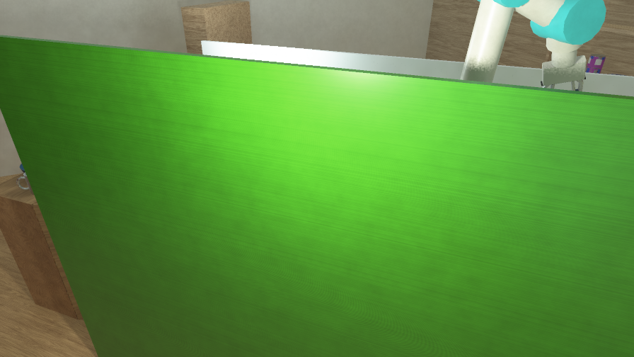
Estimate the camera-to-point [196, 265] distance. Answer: about 120.6 centimetres
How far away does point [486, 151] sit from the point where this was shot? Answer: about 73.3 centimetres
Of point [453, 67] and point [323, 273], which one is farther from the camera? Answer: point [453, 67]
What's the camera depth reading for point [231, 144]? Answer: about 94.4 centimetres
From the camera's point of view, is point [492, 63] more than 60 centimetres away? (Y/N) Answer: Y
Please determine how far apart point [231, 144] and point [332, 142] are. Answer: about 26.1 centimetres
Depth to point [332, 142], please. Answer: about 84.2 centimetres
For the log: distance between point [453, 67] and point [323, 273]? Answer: about 110.9 centimetres
